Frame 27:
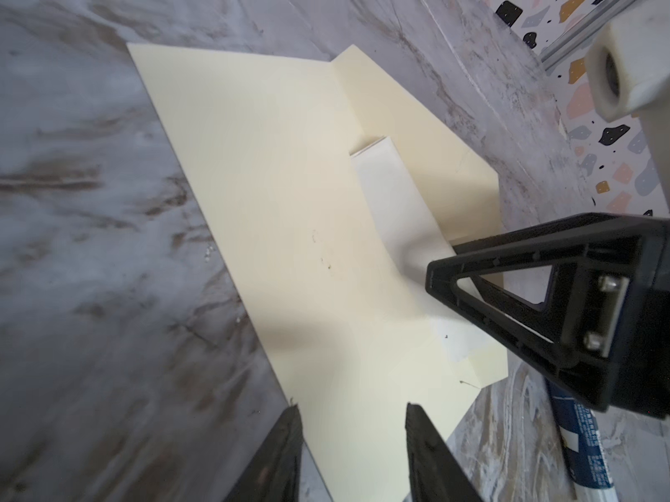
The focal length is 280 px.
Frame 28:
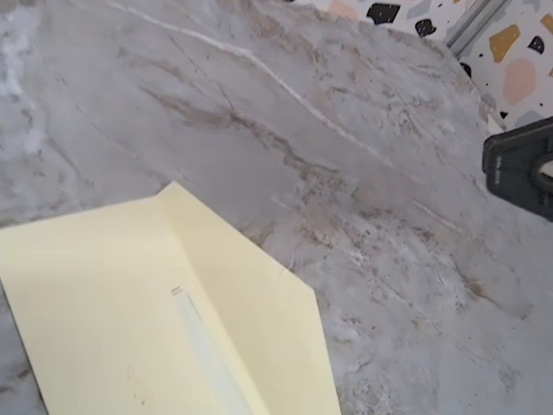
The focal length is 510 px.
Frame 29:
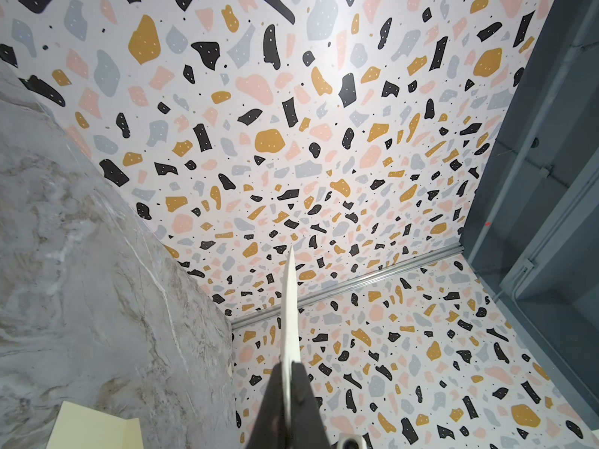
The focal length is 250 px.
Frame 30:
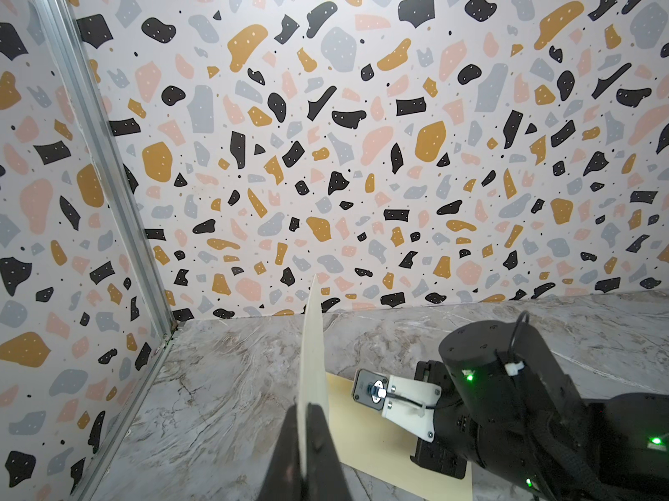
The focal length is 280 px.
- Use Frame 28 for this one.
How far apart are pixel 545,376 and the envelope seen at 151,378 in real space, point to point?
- 34.5 cm
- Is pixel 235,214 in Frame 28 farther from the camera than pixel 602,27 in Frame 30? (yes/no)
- no
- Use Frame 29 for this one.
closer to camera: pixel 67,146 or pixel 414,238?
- pixel 67,146
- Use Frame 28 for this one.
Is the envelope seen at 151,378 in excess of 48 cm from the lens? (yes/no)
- no
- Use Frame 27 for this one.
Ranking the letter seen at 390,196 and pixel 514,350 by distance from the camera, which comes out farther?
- the letter seen at 390,196
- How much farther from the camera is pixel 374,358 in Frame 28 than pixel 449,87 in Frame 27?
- 8.1 cm
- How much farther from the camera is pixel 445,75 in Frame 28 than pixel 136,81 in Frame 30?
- 28.9 cm
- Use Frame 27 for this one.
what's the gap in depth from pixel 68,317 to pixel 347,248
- 6.2 cm
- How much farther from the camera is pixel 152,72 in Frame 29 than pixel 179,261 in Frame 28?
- 9.7 cm
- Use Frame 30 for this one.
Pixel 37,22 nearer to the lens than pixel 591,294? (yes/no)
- yes
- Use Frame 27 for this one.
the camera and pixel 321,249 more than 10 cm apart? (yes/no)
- yes
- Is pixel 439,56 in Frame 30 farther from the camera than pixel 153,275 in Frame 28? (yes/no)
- yes
